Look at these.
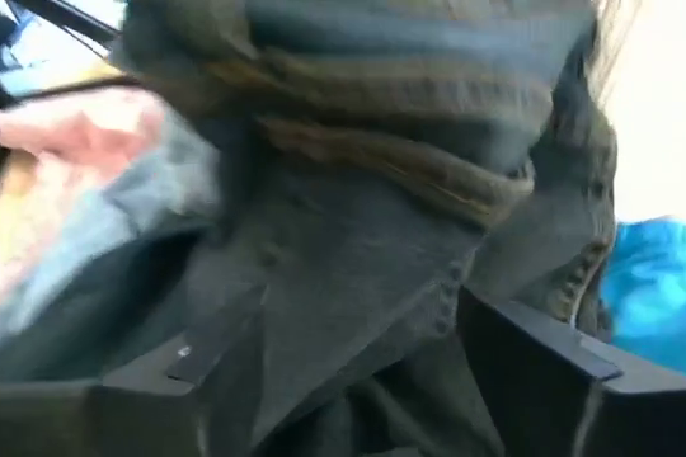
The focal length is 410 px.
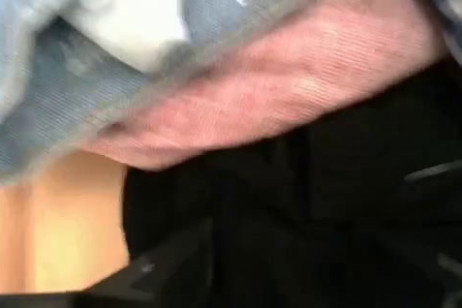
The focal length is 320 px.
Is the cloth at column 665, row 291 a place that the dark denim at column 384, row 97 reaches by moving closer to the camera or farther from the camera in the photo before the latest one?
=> Farther
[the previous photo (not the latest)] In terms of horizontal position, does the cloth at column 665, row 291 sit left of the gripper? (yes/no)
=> No
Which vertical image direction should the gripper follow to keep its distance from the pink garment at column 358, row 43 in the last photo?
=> Down
